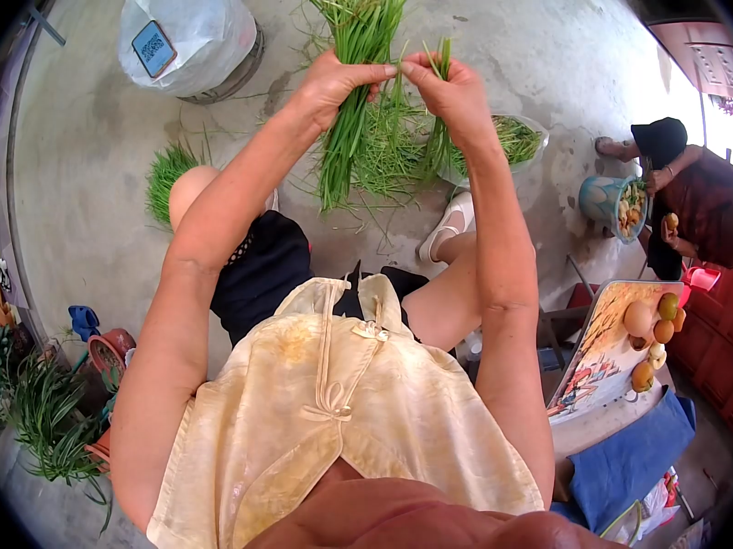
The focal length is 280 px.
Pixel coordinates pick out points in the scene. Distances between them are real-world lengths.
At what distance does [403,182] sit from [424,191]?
2.68 inches

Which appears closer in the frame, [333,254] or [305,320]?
[305,320]

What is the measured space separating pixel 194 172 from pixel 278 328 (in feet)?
0.77

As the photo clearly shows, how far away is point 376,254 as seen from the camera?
2.823 feet

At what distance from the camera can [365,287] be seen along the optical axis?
57.1 centimetres

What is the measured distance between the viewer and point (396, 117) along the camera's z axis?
708 mm

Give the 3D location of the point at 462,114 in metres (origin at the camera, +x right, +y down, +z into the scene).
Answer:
(0.096, -0.159, 0.237)

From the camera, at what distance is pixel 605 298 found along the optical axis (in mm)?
384

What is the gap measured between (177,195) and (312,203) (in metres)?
0.50

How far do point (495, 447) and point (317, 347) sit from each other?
7.77 inches

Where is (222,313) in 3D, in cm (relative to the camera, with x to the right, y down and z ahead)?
(-23.6, 6.5, 41.8)

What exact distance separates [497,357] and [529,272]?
11.5 centimetres

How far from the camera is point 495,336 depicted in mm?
312

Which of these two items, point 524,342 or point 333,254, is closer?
point 524,342

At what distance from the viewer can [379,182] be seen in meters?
0.77

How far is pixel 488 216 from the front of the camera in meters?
0.30

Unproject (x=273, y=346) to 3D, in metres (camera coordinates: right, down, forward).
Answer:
(-0.086, 0.067, 0.246)

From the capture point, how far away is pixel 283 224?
531 mm

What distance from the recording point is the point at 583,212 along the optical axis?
844 millimetres

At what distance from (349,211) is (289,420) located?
2.234ft
